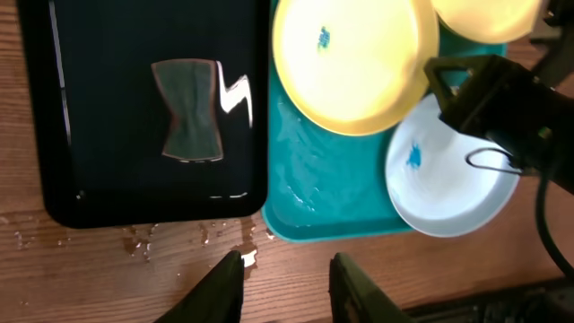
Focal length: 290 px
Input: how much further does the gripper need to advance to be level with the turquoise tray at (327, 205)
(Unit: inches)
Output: Approx. 8.6 in.
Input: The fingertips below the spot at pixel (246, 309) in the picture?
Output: No.
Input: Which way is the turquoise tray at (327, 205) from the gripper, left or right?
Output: Right.
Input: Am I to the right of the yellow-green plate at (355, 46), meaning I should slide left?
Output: No.
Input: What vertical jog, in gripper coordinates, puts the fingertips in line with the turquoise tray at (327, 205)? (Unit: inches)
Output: Down 5.0 in.
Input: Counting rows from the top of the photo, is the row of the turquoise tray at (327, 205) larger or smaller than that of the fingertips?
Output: Smaller.
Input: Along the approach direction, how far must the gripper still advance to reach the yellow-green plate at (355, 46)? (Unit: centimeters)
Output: Approx. 26.4 cm.
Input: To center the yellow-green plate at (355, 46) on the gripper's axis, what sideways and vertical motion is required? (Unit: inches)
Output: Right 2.8 in, up 1.8 in.
